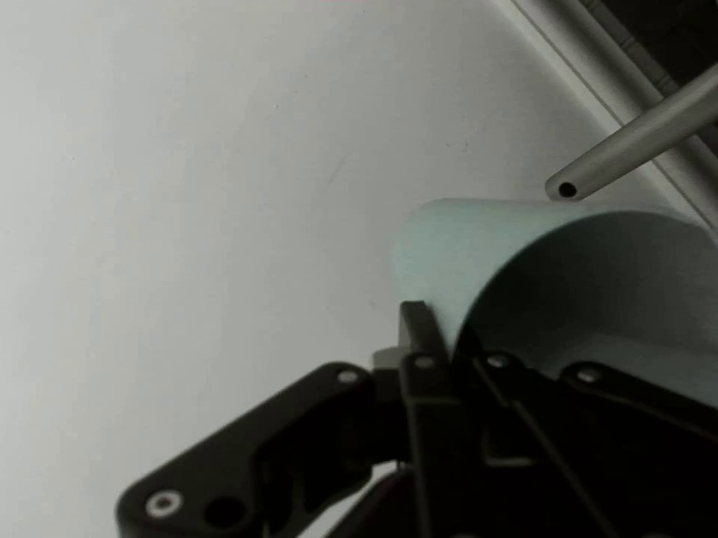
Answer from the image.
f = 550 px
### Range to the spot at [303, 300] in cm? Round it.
~44 cm

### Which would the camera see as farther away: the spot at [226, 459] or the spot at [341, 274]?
the spot at [341, 274]

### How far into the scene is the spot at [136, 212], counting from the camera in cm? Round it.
~42 cm

